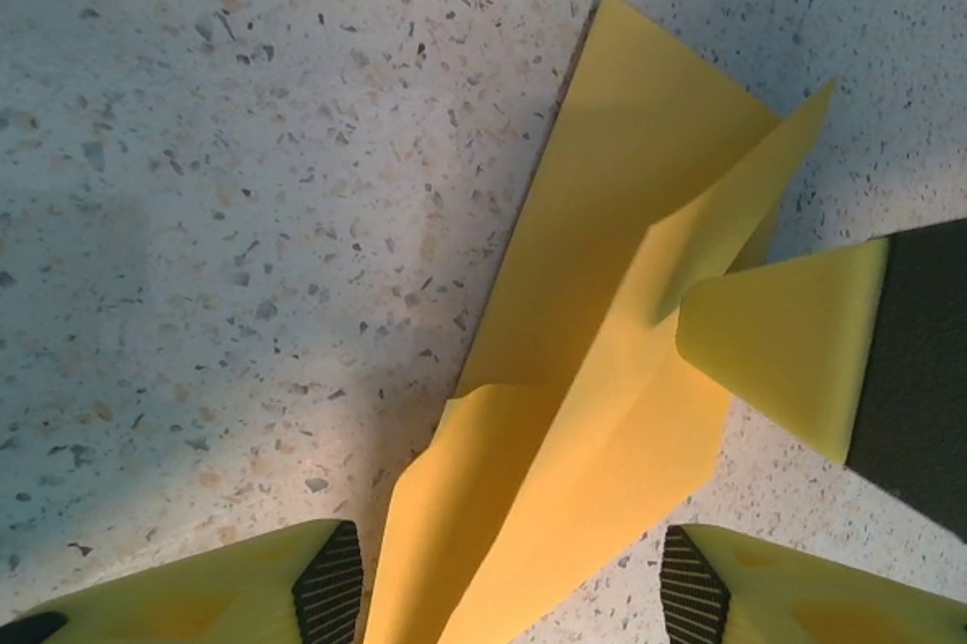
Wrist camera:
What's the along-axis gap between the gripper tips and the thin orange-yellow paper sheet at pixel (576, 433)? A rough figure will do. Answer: around 0.04 meters
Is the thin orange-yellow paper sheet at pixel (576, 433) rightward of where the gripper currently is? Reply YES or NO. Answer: YES
